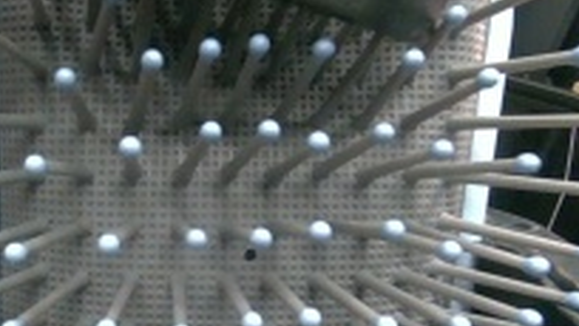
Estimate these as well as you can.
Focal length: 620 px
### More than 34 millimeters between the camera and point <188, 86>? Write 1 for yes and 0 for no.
1

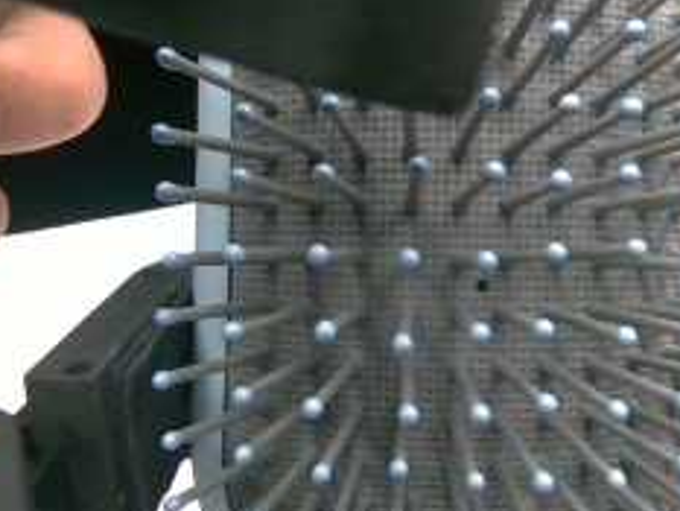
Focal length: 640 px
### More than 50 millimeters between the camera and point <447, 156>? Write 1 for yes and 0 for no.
1

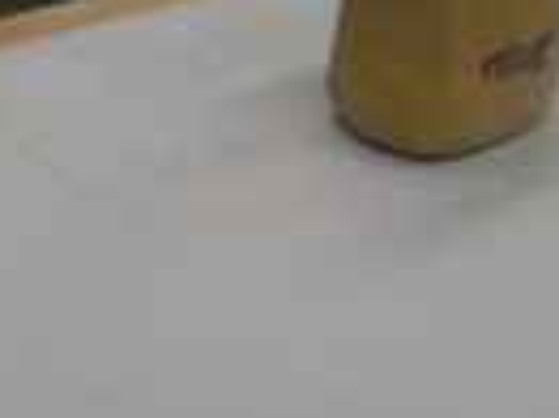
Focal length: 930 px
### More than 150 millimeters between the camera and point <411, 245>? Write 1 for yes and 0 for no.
1

